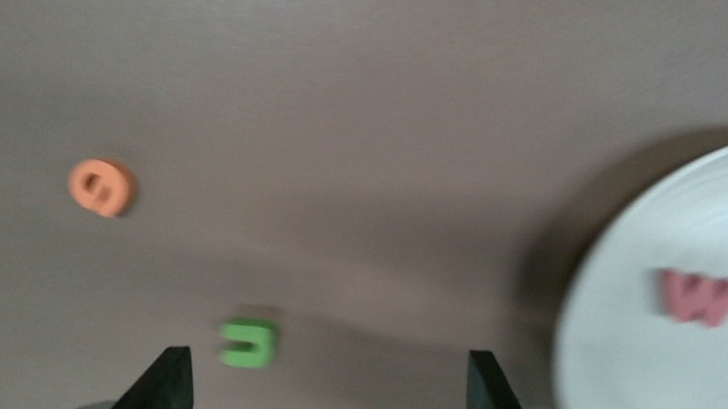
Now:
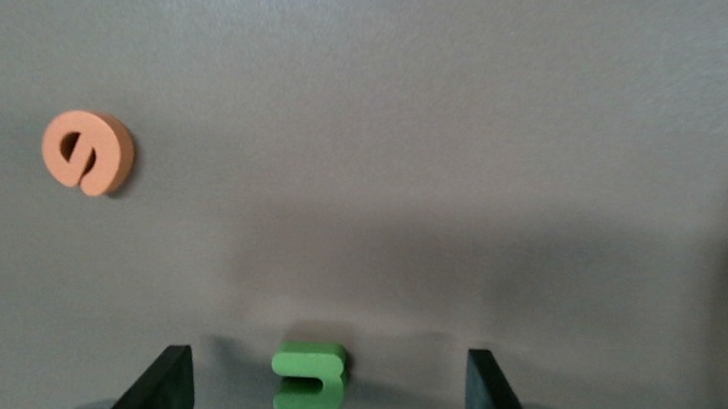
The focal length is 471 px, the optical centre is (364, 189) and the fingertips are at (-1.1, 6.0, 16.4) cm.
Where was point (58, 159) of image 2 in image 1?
[82, 192]
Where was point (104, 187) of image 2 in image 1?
[115, 211]
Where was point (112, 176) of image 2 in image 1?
[120, 203]
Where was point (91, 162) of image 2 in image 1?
[105, 193]
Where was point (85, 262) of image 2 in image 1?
[99, 261]
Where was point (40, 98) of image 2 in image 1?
[68, 149]
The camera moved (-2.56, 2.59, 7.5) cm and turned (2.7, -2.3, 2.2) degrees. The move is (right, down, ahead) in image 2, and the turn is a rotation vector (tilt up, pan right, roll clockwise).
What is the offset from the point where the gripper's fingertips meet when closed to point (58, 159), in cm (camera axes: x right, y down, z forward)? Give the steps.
Match in image 1: (82, 192)
Lens distortion: small
Without the rotation = (82, 192) rotated by (-2.7, 2.3, -2.2) degrees = (107, 224)
Shift in y = 224 - 159 = 65 px
Pixels from centre = 224 - 189 = 35 px
Depth = (focal length * move down - pixels from centre * move ahead) / shift = (471 * 2.59 - 35 * 7.5) / 65 = (1219.89 - 262.5) / 65 = 957.39 / 65 = 14.7 cm
Right of the camera ~ -9.7 cm
Down from the camera ~ -1.0 cm
From the fingertips = (right, down, depth) - fingertips = (-9.7, -1.0, 14.7) - (-1.1, 6.0, 16.4) = (-8.6, -7.0, -1.7) cm
Is that point where the fingertips would close? no
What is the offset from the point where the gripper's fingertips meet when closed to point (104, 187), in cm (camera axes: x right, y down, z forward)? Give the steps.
Match in image 1: (115, 211)
Lens distortion: small
Without the rotation = (115, 211) rotated by (-2.7, 2.3, -2.2) degrees = (139, 242)
Shift in y = 242 - 187 = 55 px
Pixels from centre = 242 - 189 = 53 px
Depth = (focal length * move down - pixels from centre * move ahead) / shift = (471 * 2.59 - 53 * 7.5) / 55 = (1219.89 - 397.5) / 55 = 822.39 / 55 = 15.0 cm
Right of the camera = (x - centre x) * depth / focal length = (104 - 364) * 15.0 / 471 = -8.3 cm
Down from the camera = (y - centre y) * depth / focal length = (187 - 189) * 15.0 / 471 = -0.1 cm
From the fingertips = (right, down, depth) - fingertips = (-8.3, -0.1, 15.0) - (-1.1, 6.0, 16.4) = (-7.2, -6.1, -1.4) cm
Is that point where the fingertips would close? no
